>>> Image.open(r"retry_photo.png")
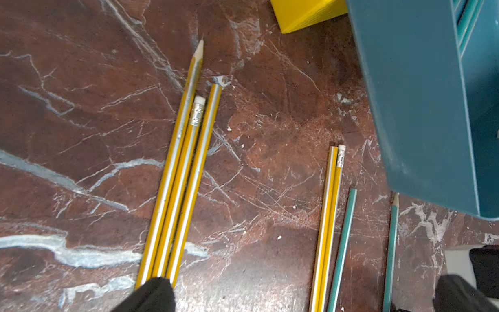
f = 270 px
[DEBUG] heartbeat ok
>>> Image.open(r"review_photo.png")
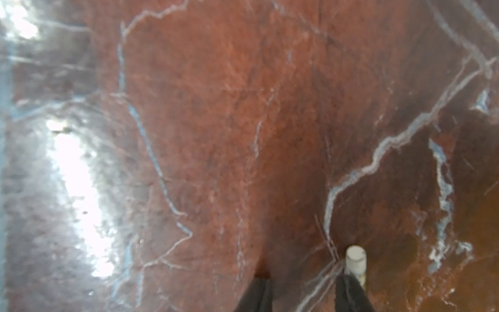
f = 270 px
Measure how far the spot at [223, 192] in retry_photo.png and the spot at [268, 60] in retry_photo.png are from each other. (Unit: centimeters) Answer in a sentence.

That's roughly 10.2 centimetres.

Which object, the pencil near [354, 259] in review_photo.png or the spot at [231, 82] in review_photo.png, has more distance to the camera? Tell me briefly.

Probably the pencil near [354, 259] in review_photo.png.

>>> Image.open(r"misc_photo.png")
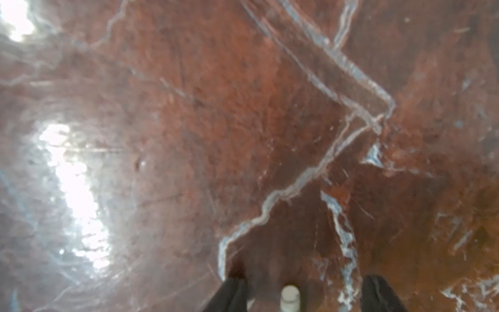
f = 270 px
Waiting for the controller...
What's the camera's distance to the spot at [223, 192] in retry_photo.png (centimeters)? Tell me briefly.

Depth: 21.2 centimetres.

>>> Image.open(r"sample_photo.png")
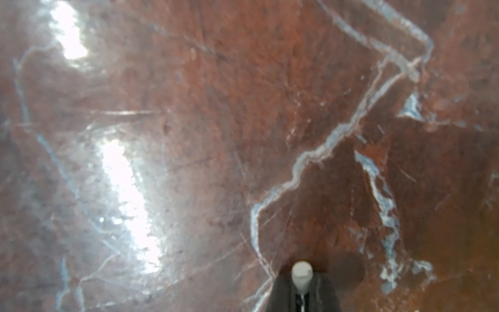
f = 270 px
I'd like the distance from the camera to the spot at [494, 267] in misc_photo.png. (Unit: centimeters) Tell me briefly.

Somewhere near 10.1 centimetres.

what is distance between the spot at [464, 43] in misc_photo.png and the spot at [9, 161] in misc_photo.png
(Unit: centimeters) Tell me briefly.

Around 12.7 centimetres.

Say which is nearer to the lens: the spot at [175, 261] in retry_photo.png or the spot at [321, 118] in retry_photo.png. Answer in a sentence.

It's the spot at [175, 261] in retry_photo.png.

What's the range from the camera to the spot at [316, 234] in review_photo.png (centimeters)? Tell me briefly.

Roughly 9.3 centimetres from the viewpoint.

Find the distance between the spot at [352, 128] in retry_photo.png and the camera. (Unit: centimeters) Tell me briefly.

24.6 centimetres or so.

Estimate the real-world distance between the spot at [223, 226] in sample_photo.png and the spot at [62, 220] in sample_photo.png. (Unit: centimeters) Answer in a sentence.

The distance is about 4.8 centimetres.

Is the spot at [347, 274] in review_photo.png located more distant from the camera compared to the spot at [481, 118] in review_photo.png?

Yes.

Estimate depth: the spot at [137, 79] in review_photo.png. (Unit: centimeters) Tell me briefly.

7.3 centimetres from the camera.

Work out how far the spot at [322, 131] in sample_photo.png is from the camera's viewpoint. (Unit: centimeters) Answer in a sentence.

I'd estimate 7.6 centimetres.

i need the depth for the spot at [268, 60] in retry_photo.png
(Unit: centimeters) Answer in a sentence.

That's 21.6 centimetres.

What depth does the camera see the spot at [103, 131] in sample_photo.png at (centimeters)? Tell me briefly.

Depth: 8.4 centimetres.

